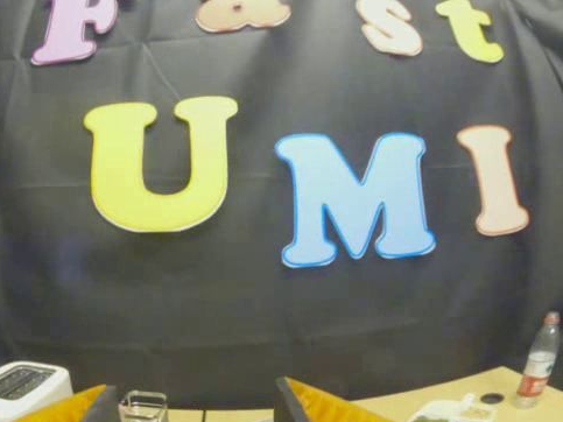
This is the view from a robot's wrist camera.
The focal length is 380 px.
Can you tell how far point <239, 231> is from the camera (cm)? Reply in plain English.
Depth: 78.4 cm.
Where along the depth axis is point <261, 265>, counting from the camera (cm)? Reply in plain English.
Looks like 78.4 cm.
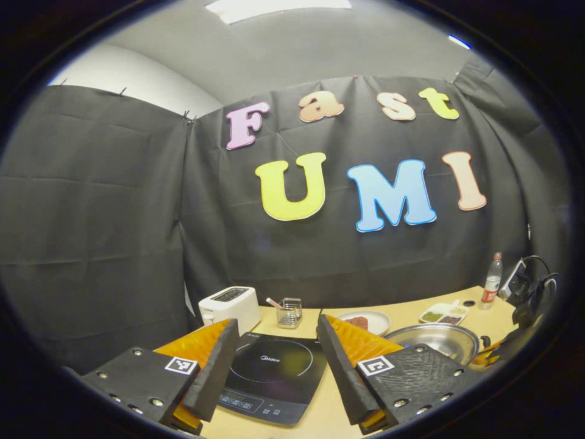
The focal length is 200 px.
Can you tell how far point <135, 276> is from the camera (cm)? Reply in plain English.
Depth: 67.2 cm.
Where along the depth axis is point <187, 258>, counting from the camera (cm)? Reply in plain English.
Looks like 96.6 cm.
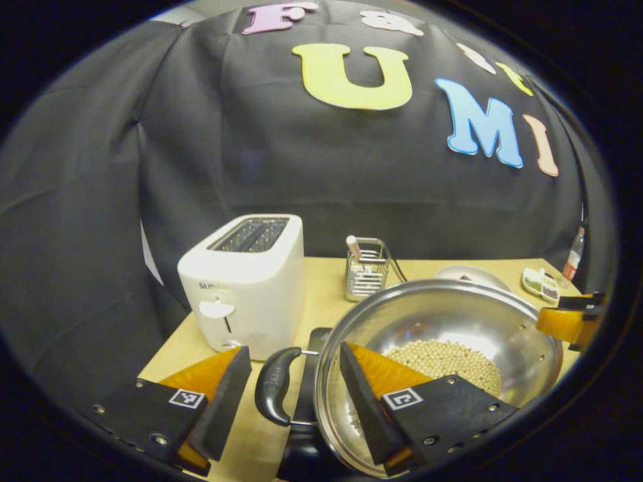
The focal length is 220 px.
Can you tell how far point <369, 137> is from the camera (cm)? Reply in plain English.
Depth: 48.8 cm.
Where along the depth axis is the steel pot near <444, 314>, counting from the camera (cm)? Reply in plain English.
Looks like 22.8 cm.
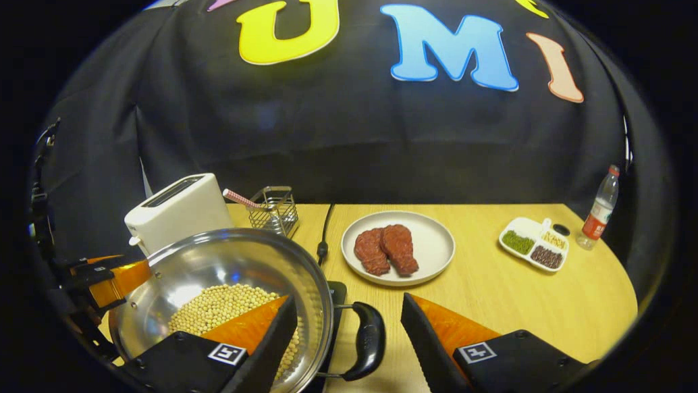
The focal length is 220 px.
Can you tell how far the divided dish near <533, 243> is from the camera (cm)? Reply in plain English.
Depth: 31.6 cm.
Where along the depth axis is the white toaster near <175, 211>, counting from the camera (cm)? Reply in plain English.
Looks like 27.3 cm.
